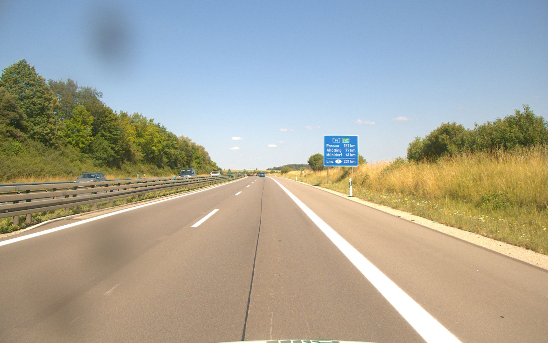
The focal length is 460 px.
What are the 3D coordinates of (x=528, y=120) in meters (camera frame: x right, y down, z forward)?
(11.11, -2.03, 20.50)

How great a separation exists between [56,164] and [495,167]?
5055 centimetres

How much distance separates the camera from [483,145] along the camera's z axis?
23.1 metres

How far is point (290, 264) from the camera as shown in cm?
756

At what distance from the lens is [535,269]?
724cm

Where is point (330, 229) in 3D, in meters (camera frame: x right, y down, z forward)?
(1.35, 1.50, 12.01)

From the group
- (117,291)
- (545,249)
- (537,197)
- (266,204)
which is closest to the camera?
(117,291)

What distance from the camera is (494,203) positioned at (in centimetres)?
1462

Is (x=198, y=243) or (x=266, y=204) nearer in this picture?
(x=198, y=243)

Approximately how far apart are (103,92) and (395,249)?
246 feet

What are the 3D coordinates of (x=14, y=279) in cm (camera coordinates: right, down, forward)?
(-371, 149, 648)

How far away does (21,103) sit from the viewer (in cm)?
5602

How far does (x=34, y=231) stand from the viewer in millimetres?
11884

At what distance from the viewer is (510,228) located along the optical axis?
36.1 ft

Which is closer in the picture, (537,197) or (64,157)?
(537,197)

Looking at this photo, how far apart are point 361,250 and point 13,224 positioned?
9.90 metres

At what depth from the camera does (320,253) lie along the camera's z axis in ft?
28.0

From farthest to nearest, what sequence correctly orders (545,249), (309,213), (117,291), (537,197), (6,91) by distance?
1. (6,91)
2. (309,213)
3. (537,197)
4. (545,249)
5. (117,291)

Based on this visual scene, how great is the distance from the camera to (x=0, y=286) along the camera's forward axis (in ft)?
20.1

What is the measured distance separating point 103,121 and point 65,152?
14.6m

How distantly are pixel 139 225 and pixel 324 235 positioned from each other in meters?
5.53

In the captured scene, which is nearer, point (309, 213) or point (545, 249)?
point (545, 249)

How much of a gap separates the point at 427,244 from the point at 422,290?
13.1 feet
